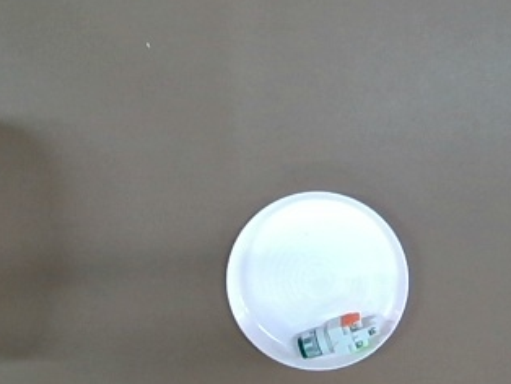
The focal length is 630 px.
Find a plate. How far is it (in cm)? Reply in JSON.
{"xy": [310, 261], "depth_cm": 65.2}
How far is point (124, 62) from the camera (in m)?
0.633
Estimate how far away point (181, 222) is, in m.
0.653
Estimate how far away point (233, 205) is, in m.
0.650
